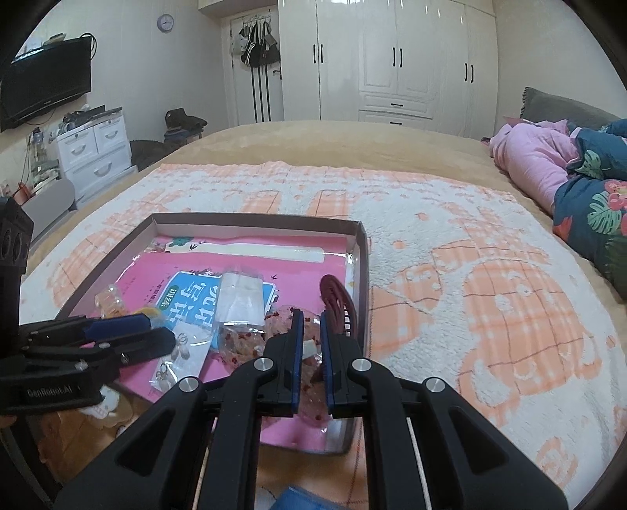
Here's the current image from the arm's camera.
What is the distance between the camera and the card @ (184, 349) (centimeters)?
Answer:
16.1 centimetres.
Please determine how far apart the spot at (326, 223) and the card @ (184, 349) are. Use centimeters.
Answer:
19.2 centimetres.
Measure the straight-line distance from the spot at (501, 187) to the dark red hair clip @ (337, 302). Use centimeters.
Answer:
64.9 centimetres.
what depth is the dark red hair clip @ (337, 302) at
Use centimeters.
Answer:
19.1 centimetres.
